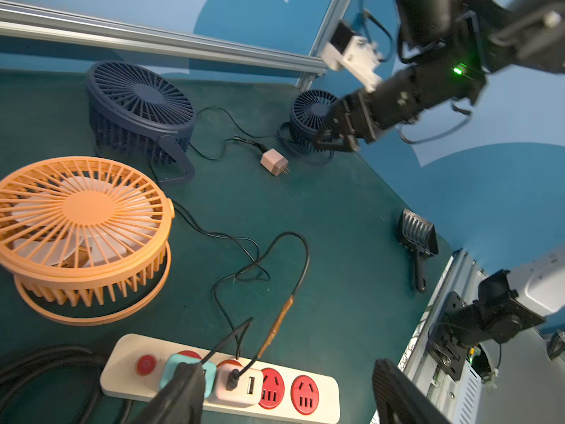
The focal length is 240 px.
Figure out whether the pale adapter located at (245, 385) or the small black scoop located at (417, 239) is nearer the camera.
pale adapter

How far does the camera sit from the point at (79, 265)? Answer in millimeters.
196

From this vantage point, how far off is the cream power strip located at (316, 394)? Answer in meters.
0.259

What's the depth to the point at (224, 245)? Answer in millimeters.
351

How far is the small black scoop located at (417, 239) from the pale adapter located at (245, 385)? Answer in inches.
18.9

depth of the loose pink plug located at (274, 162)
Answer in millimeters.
477

